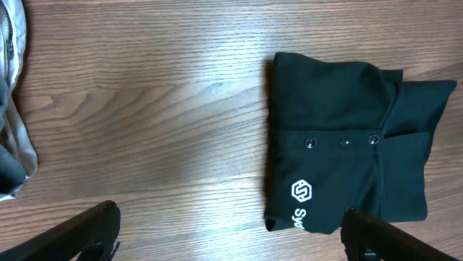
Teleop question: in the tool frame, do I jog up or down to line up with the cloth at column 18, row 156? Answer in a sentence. You'd move down.
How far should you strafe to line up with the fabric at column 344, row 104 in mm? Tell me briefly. Estimate: 124 mm to the right.
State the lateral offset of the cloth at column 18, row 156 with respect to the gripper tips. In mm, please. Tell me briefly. Looks like 220 mm to the left.
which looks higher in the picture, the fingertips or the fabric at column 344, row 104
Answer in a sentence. In the picture, the fabric at column 344, row 104 appears higher than the fingertips.
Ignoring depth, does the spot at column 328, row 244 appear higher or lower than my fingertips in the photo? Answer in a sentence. The spot at column 328, row 244 is lower in the photo.
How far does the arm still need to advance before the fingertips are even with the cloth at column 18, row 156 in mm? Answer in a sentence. That'd be 133 mm.
